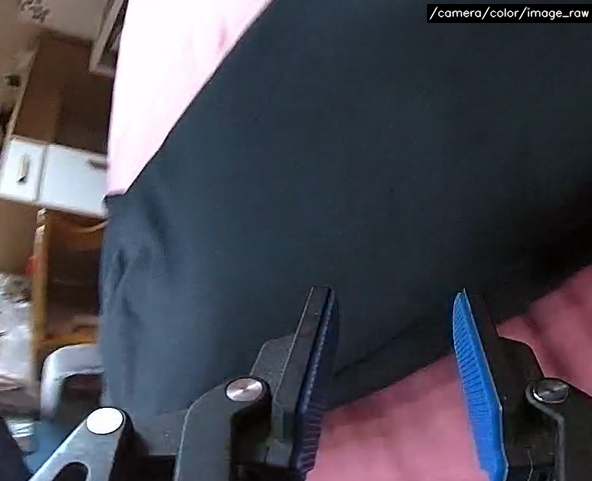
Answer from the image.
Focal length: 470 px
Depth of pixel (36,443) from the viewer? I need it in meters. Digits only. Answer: 1.26
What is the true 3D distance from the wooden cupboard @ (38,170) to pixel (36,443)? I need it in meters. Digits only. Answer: 1.00
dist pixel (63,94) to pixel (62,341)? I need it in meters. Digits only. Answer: 1.47
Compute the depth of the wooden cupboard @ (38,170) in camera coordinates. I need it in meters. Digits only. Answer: 1.65
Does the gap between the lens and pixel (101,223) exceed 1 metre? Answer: yes
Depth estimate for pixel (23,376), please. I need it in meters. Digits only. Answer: 1.29
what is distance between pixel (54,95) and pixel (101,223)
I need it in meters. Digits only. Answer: 0.96
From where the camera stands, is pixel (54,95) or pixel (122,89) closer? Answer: pixel (122,89)
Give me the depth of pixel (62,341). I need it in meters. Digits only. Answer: 1.33
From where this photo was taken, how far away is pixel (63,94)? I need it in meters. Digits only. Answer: 2.21
